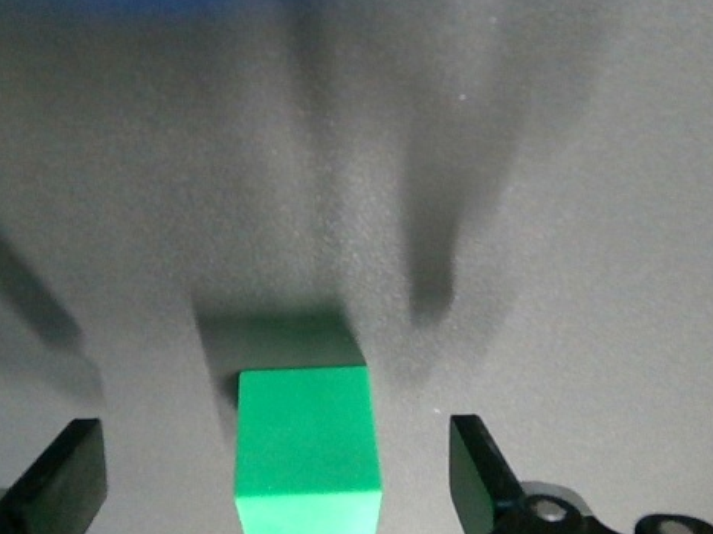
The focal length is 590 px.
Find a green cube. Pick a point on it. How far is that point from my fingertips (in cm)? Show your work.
Where the fingertips would meet: pixel (279, 455), depth: about 16.4 cm
Green cube: pixel (309, 485), depth: about 13.8 cm
Forward = object depth - fingertip depth = 13.8 - 16.4 = -2.6 cm
Right of the fingertips: about 0.9 cm
Down from the fingertips: about -0.3 cm
Distance = sqrt(forward^2 + right^2 + down^2) = sqrt((-2.6)^2 + 0.9^2 + (-0.3)^2) = 2.8 cm
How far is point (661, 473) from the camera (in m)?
0.222
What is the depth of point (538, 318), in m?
0.149
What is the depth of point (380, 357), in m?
0.158
